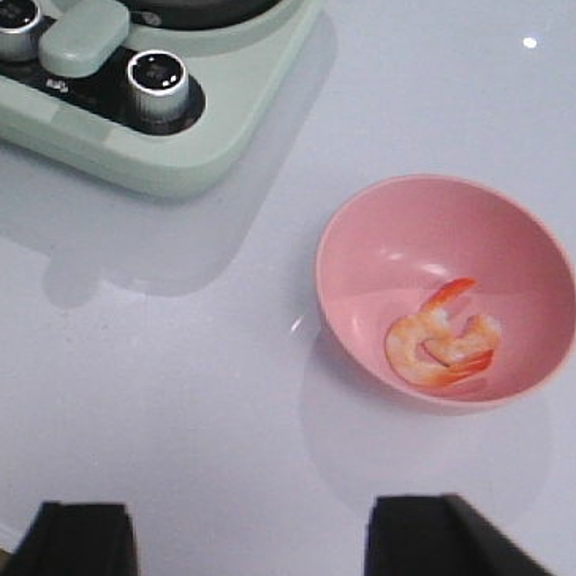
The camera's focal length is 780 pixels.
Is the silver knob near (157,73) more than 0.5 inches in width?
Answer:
yes
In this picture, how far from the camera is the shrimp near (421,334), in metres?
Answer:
I'd estimate 0.418 metres.
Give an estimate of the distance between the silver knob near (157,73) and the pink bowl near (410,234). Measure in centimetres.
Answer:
That's roughly 16.1 centimetres.
